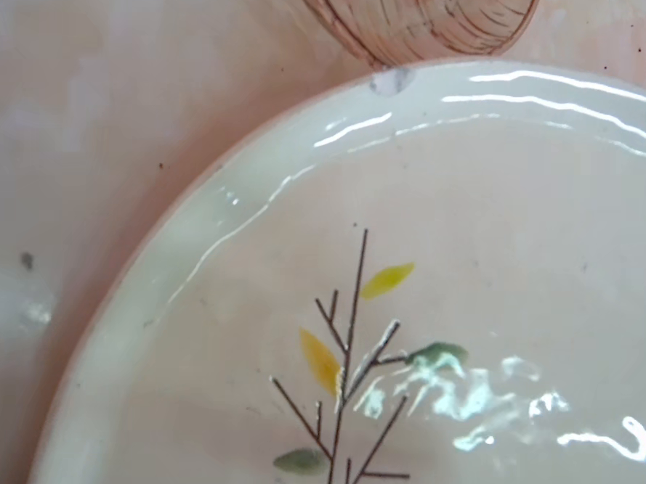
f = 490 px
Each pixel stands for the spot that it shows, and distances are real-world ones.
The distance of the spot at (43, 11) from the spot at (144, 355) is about 7 centimetres.
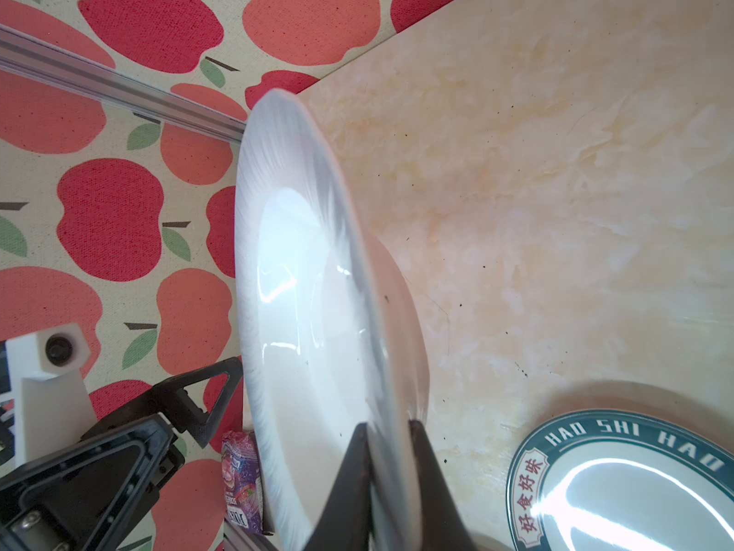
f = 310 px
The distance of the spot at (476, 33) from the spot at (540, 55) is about 8 centimetres.
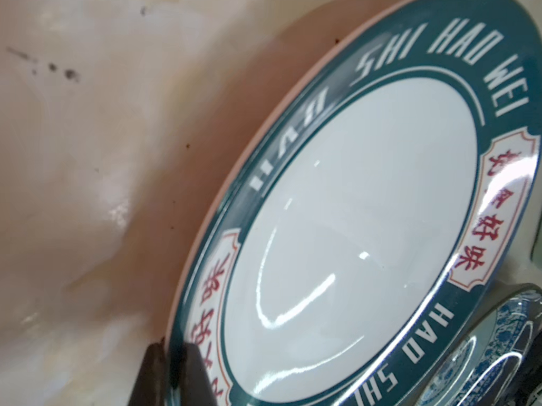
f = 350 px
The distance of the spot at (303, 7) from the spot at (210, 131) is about 4 centimetres.
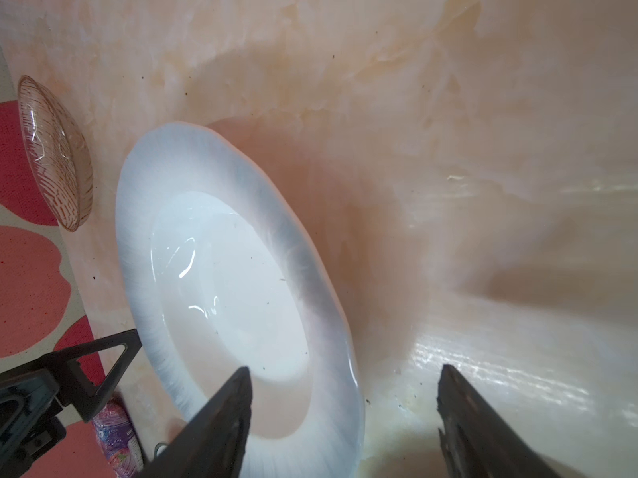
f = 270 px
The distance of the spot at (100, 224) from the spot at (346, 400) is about 35 centimetres.
